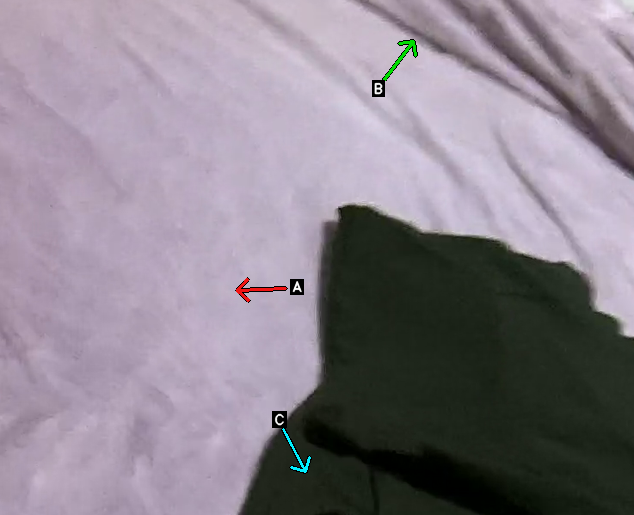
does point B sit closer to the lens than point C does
no

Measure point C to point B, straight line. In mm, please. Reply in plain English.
Between point C and point B, the distance is 576 mm.

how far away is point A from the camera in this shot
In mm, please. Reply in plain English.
The distance between the lens and point A is 302 mm.

